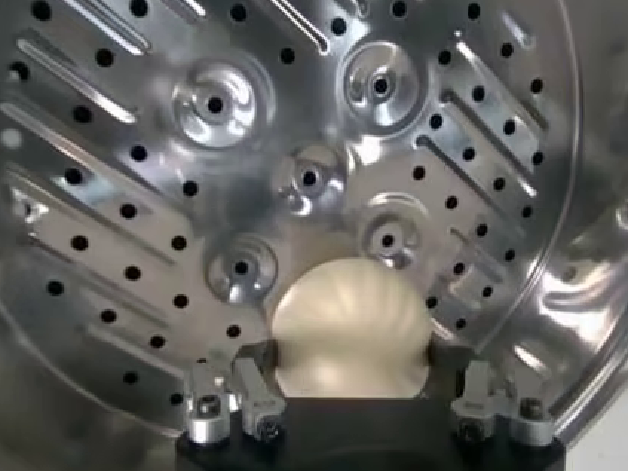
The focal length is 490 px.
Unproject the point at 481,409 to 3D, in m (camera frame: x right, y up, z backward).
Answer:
(0.051, -0.053, -0.146)

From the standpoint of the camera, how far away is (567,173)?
0.813 ft

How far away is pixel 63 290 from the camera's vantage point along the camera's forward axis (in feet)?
0.69

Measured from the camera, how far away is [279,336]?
0.22m

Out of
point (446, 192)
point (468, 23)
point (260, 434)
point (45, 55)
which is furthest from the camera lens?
point (446, 192)

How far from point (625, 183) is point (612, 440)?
357mm

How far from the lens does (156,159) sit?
7.88 inches

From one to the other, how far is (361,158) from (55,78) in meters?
0.12

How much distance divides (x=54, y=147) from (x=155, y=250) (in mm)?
56

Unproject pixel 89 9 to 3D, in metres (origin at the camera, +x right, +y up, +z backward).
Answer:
(-0.081, 0.081, -0.177)

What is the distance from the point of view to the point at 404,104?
0.22 m

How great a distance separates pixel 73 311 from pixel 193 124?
0.10 m

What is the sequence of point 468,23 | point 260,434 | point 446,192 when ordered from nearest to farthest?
point 260,434, point 468,23, point 446,192

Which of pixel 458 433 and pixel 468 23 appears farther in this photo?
pixel 468 23

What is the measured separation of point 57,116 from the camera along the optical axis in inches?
7.33

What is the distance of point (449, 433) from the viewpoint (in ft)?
0.48

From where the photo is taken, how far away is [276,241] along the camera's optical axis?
8.80 inches

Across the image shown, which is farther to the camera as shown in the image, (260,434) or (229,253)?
(229,253)

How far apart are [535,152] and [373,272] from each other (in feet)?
0.34

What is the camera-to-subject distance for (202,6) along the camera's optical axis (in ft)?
0.61

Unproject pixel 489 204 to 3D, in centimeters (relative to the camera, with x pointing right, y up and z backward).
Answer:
(8.9, 1.6, -24.4)

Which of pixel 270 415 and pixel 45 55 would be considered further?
pixel 45 55

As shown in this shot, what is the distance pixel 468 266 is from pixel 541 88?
0.313 ft
